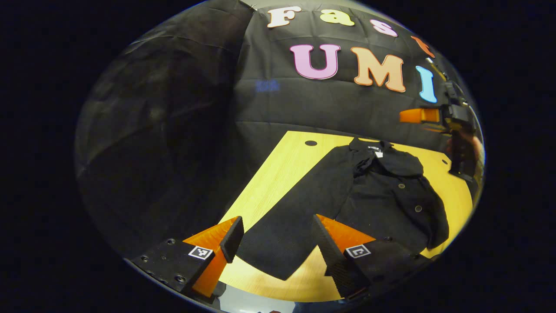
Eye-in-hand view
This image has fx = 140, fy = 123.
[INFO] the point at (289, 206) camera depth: 261 mm
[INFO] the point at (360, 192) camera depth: 266 mm
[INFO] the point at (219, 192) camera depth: 782 mm
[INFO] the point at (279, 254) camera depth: 168 mm
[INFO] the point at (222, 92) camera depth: 662 mm
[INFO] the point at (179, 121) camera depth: 424 mm
